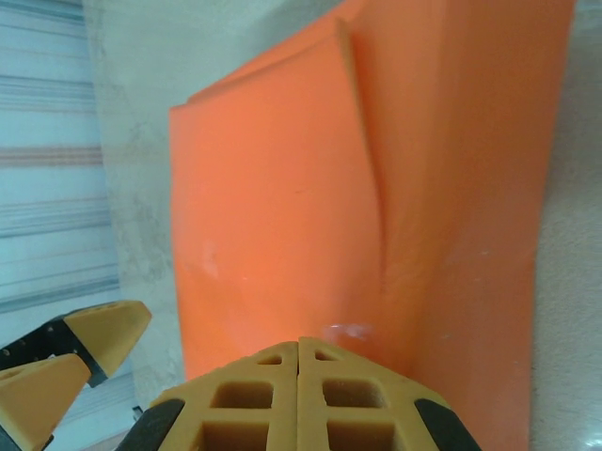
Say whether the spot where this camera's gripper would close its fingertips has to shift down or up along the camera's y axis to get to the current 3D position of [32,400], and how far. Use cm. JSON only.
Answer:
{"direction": "down", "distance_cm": 4.9}

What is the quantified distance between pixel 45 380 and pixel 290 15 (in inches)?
8.82

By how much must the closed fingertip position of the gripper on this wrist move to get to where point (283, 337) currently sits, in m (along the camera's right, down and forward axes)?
(-0.006, 0.003, 0.026)

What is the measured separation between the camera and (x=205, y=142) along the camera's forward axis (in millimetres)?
154

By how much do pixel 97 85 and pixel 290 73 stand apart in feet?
1.906

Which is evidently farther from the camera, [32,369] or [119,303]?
[119,303]

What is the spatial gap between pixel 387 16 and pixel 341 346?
82 millimetres

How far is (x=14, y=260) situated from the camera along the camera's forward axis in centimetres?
56.9

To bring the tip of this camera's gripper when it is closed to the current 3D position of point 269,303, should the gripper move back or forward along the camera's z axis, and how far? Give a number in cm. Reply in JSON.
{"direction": "forward", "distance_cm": 3.2}

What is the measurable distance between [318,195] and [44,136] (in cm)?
64.0

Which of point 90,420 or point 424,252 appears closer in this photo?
point 424,252

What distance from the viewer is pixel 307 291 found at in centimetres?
10.9

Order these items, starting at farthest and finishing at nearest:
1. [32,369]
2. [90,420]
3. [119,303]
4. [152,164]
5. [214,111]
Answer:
[90,420]
[152,164]
[119,303]
[32,369]
[214,111]

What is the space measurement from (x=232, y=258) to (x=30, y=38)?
63.3cm

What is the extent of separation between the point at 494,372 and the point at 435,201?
67 mm

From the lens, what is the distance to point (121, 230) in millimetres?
564

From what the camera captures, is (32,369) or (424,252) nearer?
(424,252)

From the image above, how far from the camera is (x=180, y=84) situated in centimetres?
32.5

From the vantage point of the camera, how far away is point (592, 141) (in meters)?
0.107

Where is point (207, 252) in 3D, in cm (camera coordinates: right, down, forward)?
(-4.0, 1.3, 16.1)

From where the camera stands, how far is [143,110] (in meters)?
0.411

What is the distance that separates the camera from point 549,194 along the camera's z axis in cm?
11.7

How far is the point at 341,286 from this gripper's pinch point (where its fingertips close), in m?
0.021

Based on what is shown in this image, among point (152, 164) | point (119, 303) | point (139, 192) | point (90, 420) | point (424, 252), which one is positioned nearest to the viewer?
point (424, 252)

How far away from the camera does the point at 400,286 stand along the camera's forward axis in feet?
0.294

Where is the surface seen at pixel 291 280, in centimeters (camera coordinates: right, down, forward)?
(-0.2, 1.8, 11.5)

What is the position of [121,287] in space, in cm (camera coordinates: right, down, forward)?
(-29.8, 10.7, 62.0)
